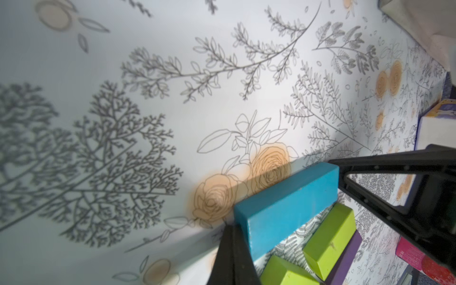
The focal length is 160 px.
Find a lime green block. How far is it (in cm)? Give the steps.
Location: (325, 246)
Edge pixels: (311, 268), (349, 207)
Size in the image = sqrt((349 - 311)^2 + (268 - 207)^2) = 72 px
True size ≈ 6.3 cm
Distance = focal length * true size / size in the image = 160 * 6.3 / 72 = 14.0 cm
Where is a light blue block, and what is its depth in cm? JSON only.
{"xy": [269, 215], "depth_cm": 9.2}
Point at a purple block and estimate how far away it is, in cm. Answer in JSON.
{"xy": [338, 274], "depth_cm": 15.6}
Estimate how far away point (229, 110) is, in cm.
8.5
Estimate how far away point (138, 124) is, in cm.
6.5
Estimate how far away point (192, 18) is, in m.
0.069
